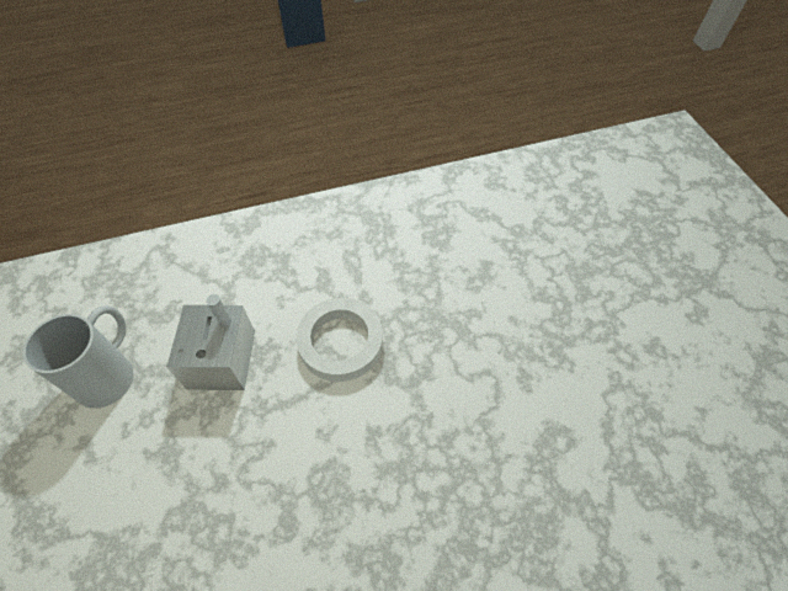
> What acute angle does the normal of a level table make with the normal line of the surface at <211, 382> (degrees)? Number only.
90
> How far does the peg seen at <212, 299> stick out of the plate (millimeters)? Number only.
50
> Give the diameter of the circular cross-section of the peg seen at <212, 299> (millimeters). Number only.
15
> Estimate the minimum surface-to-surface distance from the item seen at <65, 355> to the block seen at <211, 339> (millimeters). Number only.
72
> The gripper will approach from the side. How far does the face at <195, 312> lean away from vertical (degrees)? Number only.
90
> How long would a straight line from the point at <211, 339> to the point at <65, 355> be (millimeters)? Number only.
187
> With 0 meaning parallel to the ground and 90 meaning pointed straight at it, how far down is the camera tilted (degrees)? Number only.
57
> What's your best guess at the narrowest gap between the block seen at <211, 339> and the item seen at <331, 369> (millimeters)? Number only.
62
